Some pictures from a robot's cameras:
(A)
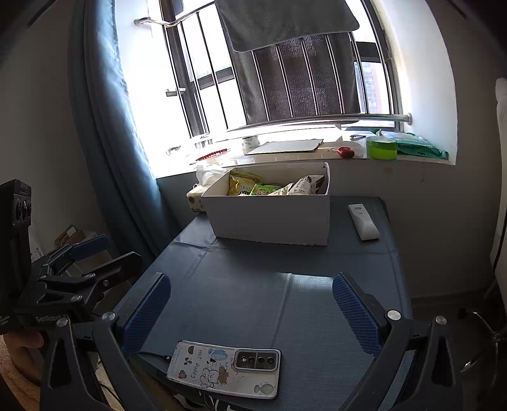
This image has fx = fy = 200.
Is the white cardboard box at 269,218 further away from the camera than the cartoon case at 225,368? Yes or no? yes
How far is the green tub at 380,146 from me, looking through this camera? 42 centimetres
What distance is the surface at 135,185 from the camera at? 66 centimetres
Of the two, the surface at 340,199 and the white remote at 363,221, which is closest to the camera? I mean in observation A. the white remote at 363,221
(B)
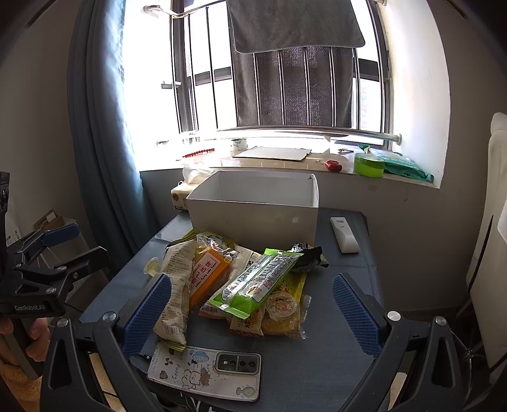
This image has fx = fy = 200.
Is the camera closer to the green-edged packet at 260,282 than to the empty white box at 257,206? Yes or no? yes
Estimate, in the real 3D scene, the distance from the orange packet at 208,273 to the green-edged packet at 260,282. 10 centimetres
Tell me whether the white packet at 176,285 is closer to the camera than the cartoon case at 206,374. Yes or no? no
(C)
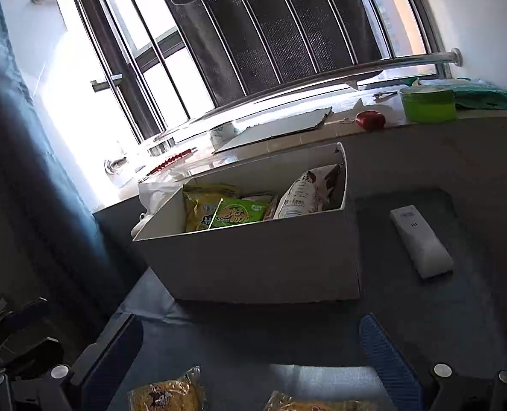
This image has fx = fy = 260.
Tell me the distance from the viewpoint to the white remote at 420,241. 27 centimetres
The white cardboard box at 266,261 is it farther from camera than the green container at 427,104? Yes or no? no
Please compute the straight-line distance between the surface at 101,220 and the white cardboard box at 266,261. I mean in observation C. 62 centimetres
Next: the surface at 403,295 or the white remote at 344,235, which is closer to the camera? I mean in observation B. the white remote at 344,235
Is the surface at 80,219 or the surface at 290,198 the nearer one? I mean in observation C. the surface at 290,198
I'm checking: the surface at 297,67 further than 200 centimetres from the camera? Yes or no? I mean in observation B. no
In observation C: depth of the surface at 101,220 68 centimetres
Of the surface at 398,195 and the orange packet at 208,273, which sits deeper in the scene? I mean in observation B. the surface at 398,195
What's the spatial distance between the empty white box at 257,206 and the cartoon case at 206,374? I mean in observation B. 30 centimetres
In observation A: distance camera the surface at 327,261 34 centimetres
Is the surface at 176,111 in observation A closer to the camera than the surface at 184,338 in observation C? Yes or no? no
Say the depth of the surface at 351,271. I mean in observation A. 31 centimetres
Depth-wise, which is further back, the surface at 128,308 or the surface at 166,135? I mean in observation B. the surface at 166,135
